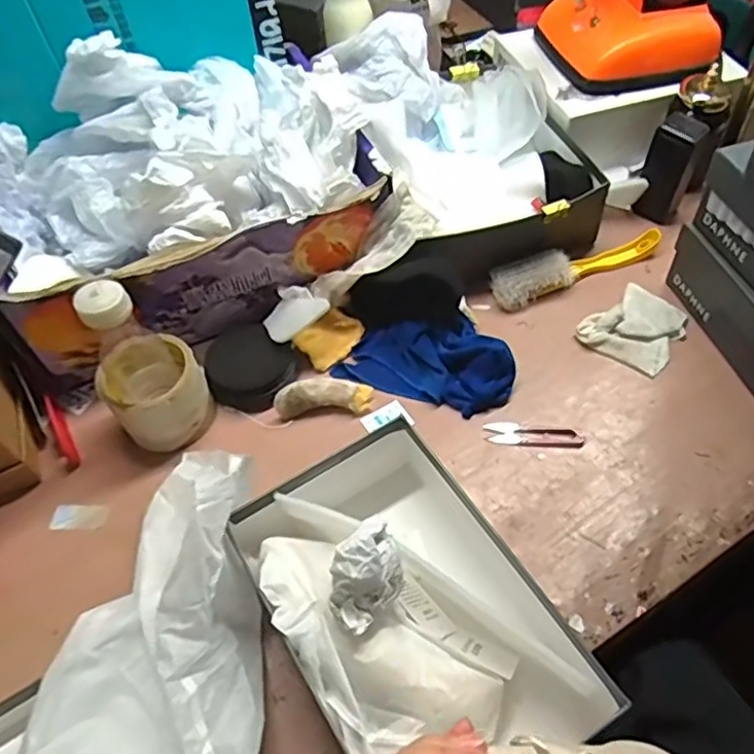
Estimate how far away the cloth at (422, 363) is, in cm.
72.2
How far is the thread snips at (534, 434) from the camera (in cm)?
68.7
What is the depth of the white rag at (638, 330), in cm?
77.5
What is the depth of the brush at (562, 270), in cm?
81.4
